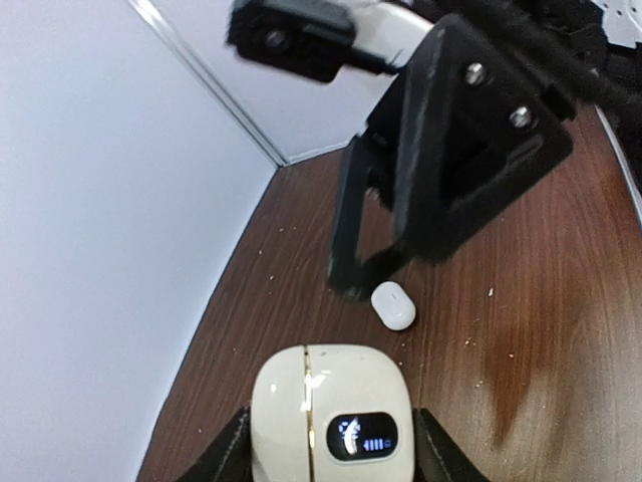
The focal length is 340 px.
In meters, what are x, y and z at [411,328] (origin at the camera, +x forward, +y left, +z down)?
(0.366, -0.092, 0.087)

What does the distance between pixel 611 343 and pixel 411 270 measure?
0.251 metres

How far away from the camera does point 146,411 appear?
0.518m

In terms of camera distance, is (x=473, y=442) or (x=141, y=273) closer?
(x=473, y=442)

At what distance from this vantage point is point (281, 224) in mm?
656

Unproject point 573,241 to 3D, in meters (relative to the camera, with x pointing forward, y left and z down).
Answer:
(0.306, -0.267, -0.011)

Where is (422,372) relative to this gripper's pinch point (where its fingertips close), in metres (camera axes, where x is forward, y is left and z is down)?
(0.234, -0.095, 0.072)

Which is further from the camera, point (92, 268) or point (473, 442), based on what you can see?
point (92, 268)

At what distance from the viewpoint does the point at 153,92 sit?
0.604m

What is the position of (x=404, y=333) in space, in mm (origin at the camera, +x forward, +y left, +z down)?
(368, -85, 93)

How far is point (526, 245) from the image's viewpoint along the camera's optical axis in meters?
0.339

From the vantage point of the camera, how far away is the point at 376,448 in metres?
0.075

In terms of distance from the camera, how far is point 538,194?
0.365 metres

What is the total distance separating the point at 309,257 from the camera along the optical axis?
0.546 meters

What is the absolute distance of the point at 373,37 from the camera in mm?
128

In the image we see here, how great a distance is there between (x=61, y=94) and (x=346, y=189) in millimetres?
643

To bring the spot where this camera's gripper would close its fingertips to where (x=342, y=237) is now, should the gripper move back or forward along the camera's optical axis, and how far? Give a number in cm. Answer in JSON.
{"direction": "forward", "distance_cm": 4.1}

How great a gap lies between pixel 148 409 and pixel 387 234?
0.529 m

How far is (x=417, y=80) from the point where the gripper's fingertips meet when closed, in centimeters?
10.9

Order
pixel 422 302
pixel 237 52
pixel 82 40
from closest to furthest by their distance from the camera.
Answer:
pixel 237 52 < pixel 422 302 < pixel 82 40

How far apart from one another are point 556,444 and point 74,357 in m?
0.661

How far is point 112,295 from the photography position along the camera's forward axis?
1.679ft

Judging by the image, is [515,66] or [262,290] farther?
[262,290]

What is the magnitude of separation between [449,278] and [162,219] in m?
0.533

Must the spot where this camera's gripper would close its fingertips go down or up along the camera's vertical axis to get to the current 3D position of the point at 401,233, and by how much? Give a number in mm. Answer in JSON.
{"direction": "up", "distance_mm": 57}

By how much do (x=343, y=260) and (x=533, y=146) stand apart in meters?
0.082

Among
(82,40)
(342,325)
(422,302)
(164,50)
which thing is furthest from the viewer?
(164,50)
